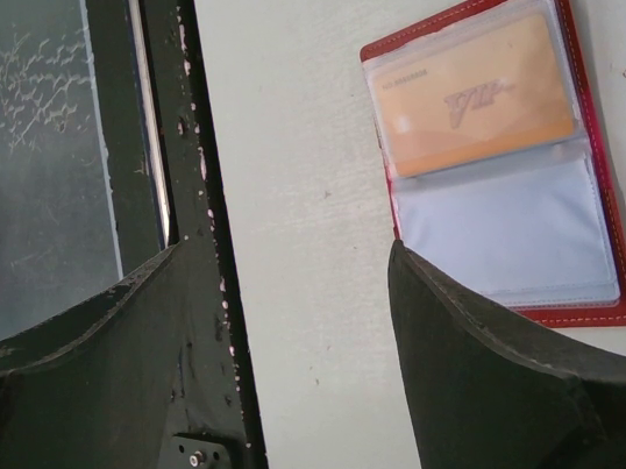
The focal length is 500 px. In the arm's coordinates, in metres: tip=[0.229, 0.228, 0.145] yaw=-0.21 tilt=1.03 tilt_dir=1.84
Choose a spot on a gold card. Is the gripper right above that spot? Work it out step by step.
Gold card: at (471, 101)
Spot straight below the gripper: (446, 227)
Gap right in the picture ≈ 0.015 m
Gap up in the picture ≈ 0.060 m
Picture right, in the arm's axes = (cos(yaw), sin(yaw)) = (cos(-0.21), sin(-0.21)) = (0.978, -0.208)
Picture up, in the arm's axes = (-sin(yaw), cos(yaw)) = (0.208, 0.978)
Move = gap right × picture right + gap up × picture up = 0.015 × (0.978, -0.208) + 0.060 × (0.208, 0.978) = (0.027, 0.056) m
Target = tip + move = (0.229, 0.228) + (0.027, 0.056) = (0.256, 0.284) m
Distance to move = √(0.027² + 0.056²) = 0.062 m
Lined up (within 0.02 m)? 0.062 ≥ 0.02, so no
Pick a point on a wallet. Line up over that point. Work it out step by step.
Wallet: at (505, 214)
Spot straight below the gripper: (446, 227)
Gap right in the picture ≈ 0.028 m
Gap up in the picture ≈ 0.007 m
Picture right, in the arm's axes = (cos(yaw), sin(yaw)) = (cos(-0.21), sin(-0.21)) = (0.978, -0.208)
Picture up, in the arm's axes = (-sin(yaw), cos(yaw)) = (0.208, 0.978)
Move = gap right × picture right + gap up × picture up = 0.028 × (0.978, -0.208) + 0.007 × (0.208, 0.978) = (0.029, 0.001) m
Target = tip + move = (0.229, 0.228) + (0.029, 0.001) = (0.258, 0.229) m
Distance to move = √(0.029² + 0.001²) = 0.029 m
Lined up already (within 0.02 m)? 0.029 ≥ 0.02, so no
